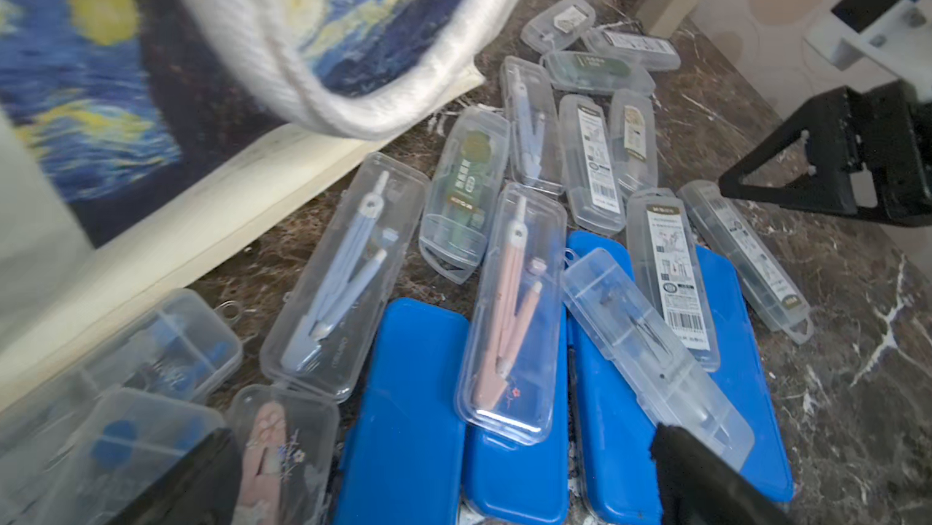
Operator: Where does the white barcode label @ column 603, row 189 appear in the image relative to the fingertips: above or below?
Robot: above
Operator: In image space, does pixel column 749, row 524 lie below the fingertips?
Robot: yes
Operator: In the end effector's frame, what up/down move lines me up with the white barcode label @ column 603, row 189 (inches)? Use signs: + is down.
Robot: 1.5
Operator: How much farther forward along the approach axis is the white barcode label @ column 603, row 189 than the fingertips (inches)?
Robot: 9.2
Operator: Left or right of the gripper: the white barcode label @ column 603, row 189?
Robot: right
